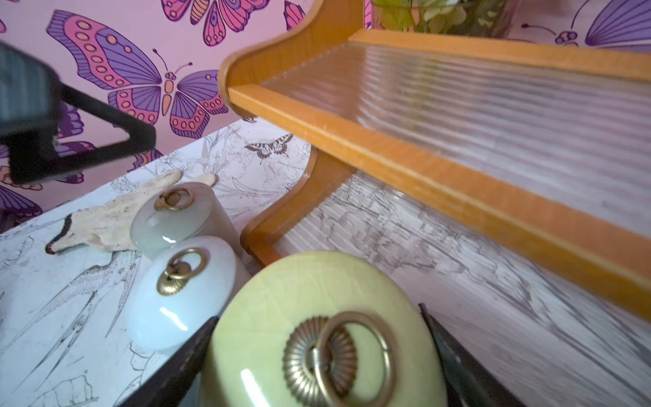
in the picture how much farther away the spot at (492, 324) is than the spot at (544, 249)
A: 23.1 cm
B: 6.8 cm
C: 12.5 cm
-> C
Nearer to camera: the spot at (486, 85), or the spot at (470, 26)?
A: the spot at (470, 26)
B: the spot at (486, 85)
-> B
What's the depth to the spot at (580, 305)?
A: 9.8 cm
B: 5.1 cm
C: 18.7 cm
-> C
